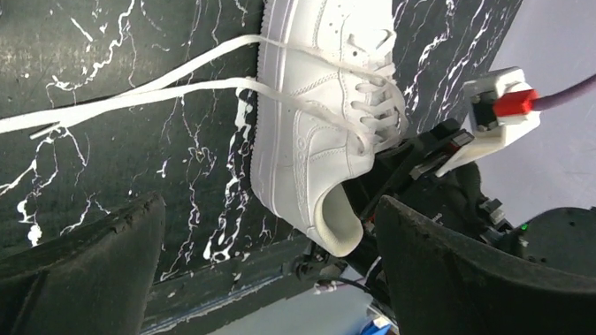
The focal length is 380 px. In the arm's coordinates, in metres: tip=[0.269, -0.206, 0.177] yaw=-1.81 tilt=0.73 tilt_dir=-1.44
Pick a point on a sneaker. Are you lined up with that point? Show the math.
Sneaker: at (323, 93)
Spot straight below the gripper: (110, 63)
Error right in the image: about 0.134 m
Error up in the image: about -0.040 m
Image right, in the arm's axes = (cos(yaw), sin(yaw)) = (cos(-1.81), sin(-1.81)) = (-0.237, -0.972)
Image up, in the arm's axes = (-sin(yaw), cos(yaw)) = (0.972, -0.237)
Move = error right * image right + error up * image up = 0.134 * (-0.237, -0.972) + (-0.040) * (0.972, -0.237) = (-0.071, -0.121) m
Target = tip + move = (0.269, -0.206) + (-0.071, -0.121) = (0.198, -0.327) m
Distance to move = sqrt((-0.071)^2 + (-0.121)^2) = 0.140 m
Lined up (within 0.02 m)? 0.140 >= 0.02, so no
